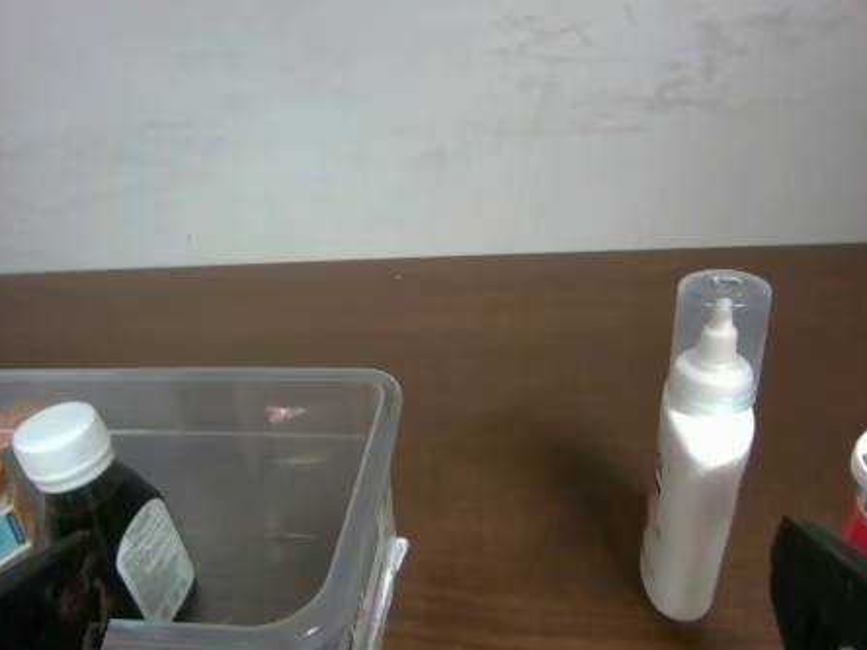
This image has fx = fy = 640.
Question: To line the translucent white bottle located at x=721, y=295 up horizontally with the dark bottle located at x=104, y=502 in the image, which way should it not slide, left or right?
Answer: right

Question: Would pulling the translucent white bottle located at x=721, y=295 toward the dark bottle located at x=104, y=502 mean dragging it to the right in the image?
Answer: no

